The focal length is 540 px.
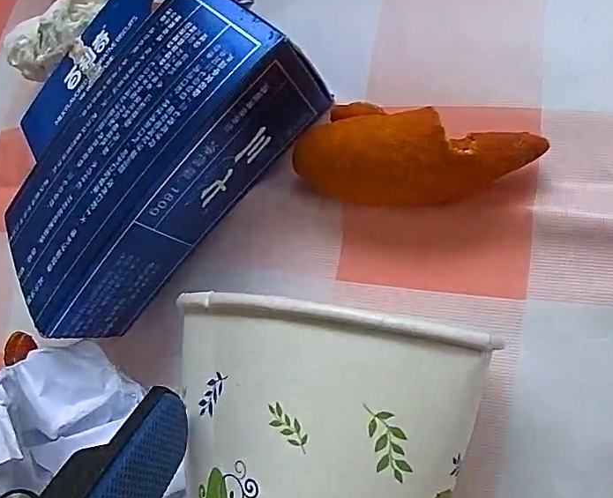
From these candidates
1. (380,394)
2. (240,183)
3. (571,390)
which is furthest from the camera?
(240,183)

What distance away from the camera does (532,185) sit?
13.5cm

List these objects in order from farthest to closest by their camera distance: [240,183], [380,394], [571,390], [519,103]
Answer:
[240,183], [519,103], [571,390], [380,394]

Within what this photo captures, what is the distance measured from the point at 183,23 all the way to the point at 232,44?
0.95 inches

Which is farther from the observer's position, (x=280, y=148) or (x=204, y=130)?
(x=280, y=148)

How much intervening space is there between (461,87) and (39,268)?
0.453 feet

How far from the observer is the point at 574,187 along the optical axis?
13.0cm

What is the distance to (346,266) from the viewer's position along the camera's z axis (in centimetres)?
15.7

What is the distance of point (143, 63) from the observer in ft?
0.51

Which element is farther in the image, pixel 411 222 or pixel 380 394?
pixel 411 222

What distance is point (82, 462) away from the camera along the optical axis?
0.09m

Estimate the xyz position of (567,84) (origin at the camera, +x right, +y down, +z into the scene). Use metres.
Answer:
(0.072, -0.047, 0.136)

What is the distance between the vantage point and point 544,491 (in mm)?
120

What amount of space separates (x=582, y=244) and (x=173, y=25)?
135 mm

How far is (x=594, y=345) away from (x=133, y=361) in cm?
15.1

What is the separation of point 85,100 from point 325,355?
123 millimetres

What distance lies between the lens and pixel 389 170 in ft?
0.44

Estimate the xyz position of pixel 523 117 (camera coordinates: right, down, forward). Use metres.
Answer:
(0.060, -0.037, 0.140)

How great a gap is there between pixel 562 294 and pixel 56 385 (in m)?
0.15

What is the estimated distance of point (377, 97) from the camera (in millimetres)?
163

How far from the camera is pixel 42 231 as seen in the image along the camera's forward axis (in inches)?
6.14

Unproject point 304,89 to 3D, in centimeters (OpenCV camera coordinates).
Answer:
(-0.1, -4.6, 15.5)

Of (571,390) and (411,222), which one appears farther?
(411,222)
